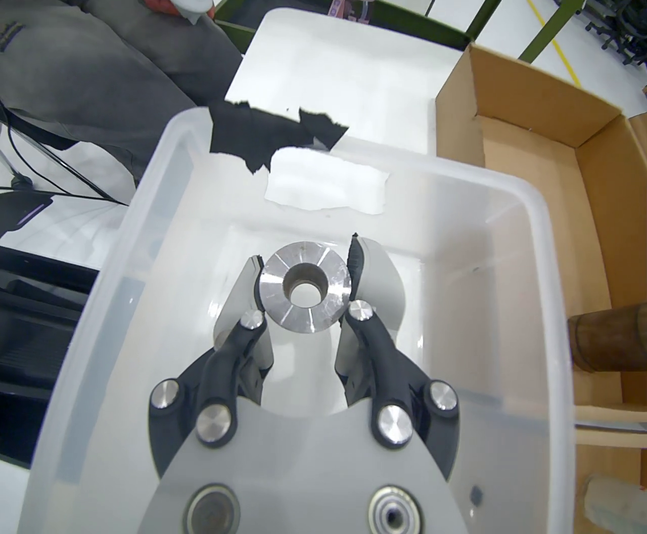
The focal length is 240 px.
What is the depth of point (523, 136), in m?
0.280
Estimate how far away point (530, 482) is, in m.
0.089
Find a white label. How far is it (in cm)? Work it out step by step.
Pixel: (327, 185)
Edges: (271, 172), (384, 195)
Apparent size = sqrt((384 - 271)**2 + (195 - 172)**2) = 115 px
Physical size ~ 7.0 cm
Distance from the camera = focal length * physical size / apparent size = 240 * 7.0 / 115 = 14.6 cm
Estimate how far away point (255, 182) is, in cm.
15.6
